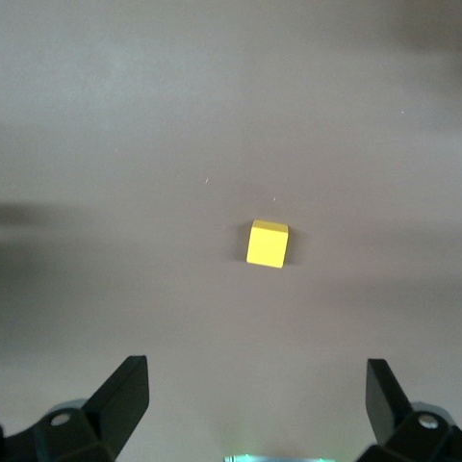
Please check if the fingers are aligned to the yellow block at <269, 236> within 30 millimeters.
yes
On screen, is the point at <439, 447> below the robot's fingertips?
yes
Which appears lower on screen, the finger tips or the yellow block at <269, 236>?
the finger tips
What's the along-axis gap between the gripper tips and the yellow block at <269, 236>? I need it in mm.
338
